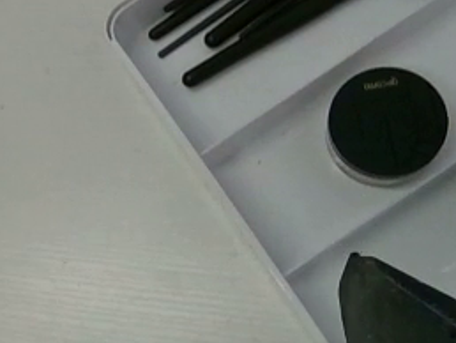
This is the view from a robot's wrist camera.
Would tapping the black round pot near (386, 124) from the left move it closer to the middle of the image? No
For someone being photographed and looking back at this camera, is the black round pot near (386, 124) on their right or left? Left
